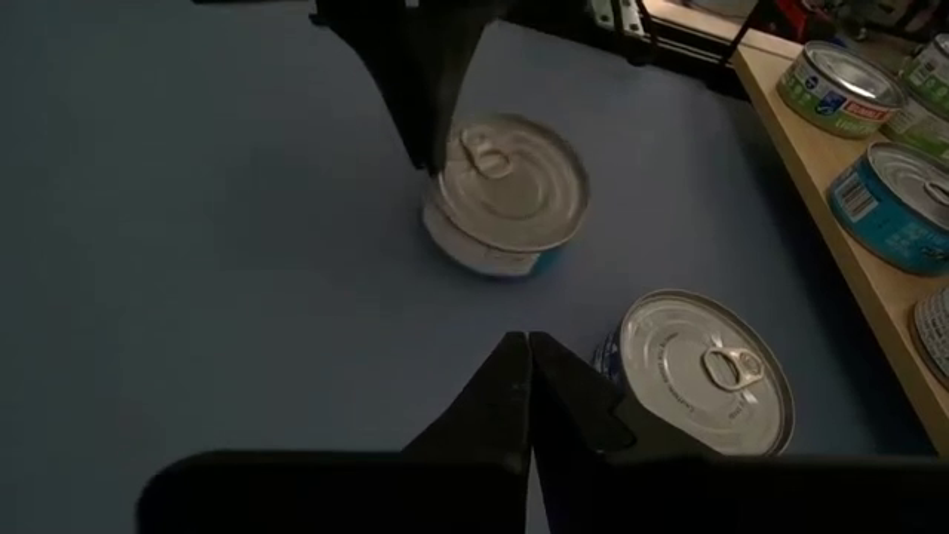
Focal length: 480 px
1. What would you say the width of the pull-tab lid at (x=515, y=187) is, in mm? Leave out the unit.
72
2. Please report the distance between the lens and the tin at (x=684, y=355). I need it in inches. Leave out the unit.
8.6
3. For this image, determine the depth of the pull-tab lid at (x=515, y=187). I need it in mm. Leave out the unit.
234
